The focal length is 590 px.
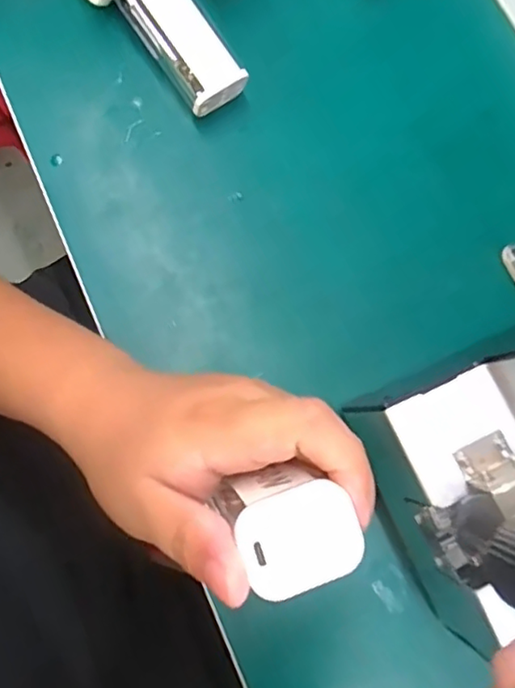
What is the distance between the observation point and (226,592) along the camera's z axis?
194 millimetres

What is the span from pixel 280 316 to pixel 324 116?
5.73 inches

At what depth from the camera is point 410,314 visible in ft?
1.264

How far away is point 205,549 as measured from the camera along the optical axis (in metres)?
0.201

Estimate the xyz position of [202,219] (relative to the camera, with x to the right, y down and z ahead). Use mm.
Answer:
(-36, -81, 376)

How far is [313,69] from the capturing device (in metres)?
0.404

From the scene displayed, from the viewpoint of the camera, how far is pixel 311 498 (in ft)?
0.675

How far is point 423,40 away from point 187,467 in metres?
0.350

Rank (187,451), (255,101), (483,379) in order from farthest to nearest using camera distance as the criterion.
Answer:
1. (255,101)
2. (483,379)
3. (187,451)

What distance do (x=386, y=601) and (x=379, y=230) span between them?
0.722 feet

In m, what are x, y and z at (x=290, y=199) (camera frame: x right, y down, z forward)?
(0.022, -0.096, 0.387)

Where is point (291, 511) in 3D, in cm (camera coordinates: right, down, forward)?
(1.0, 5.4, 20.5)

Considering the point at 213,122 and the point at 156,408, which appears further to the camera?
the point at 213,122

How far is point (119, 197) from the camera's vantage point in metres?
0.367

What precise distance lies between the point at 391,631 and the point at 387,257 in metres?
0.215

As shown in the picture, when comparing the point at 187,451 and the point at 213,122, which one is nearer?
the point at 187,451

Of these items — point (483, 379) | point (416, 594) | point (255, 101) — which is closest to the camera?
point (483, 379)

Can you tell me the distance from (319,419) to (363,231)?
8.41 inches

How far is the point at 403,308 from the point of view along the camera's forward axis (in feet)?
1.266

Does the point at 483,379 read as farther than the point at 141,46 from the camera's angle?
No

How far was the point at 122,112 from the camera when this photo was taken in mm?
376

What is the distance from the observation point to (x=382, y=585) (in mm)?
364

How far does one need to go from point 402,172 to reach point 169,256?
16.9cm
